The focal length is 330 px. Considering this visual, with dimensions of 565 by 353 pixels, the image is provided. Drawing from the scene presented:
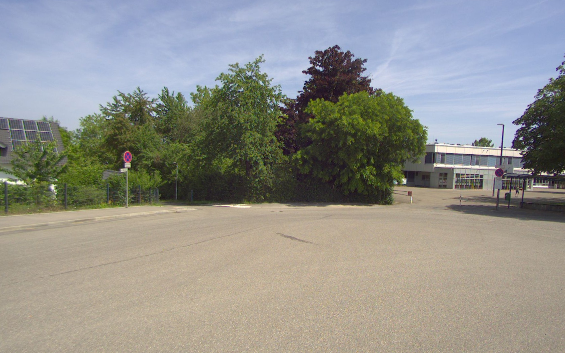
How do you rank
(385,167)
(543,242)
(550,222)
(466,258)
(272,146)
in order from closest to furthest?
(466,258) → (543,242) → (550,222) → (385,167) → (272,146)

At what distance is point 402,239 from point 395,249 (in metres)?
1.85

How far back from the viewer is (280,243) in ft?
28.1

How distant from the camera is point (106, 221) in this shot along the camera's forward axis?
12141mm

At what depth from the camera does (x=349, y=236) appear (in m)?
10.1

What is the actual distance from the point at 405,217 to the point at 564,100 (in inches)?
515

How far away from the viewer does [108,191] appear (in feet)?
59.2

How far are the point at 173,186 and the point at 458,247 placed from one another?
34.0 metres

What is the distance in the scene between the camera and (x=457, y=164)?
216ft

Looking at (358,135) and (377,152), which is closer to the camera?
(358,135)

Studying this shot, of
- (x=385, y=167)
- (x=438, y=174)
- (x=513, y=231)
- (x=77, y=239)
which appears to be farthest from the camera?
(x=438, y=174)

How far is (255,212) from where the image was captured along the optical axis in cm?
1771

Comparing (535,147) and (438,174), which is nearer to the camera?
(535,147)

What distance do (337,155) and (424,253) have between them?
64.0 feet

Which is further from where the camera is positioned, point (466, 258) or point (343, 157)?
point (343, 157)

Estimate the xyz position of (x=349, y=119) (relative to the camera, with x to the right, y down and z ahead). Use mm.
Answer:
(4866, -3944, 24256)

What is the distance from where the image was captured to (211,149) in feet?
92.2

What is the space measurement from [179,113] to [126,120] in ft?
24.5

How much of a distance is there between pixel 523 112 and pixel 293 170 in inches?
664

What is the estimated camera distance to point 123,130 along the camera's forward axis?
145ft

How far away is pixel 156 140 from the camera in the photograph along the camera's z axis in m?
47.3

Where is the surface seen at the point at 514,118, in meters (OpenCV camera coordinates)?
(17.05, -4.07, 24.82)

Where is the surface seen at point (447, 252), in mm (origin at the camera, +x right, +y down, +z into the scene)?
(3917, 1731, 7878)
